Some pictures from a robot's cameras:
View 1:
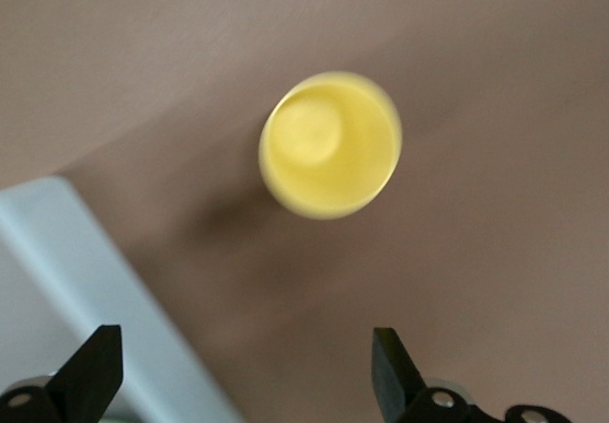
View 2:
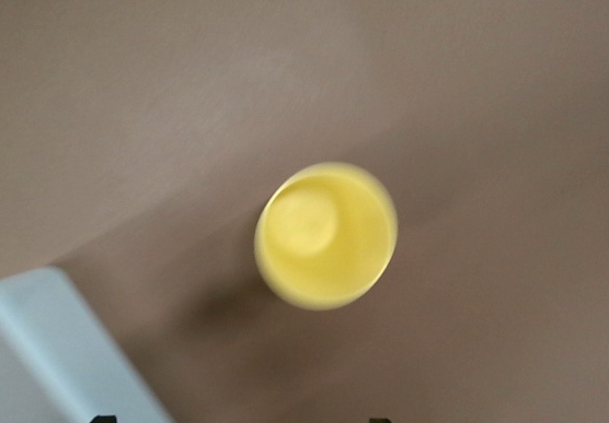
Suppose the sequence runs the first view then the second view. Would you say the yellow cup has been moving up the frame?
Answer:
no
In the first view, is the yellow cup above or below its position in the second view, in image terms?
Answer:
above
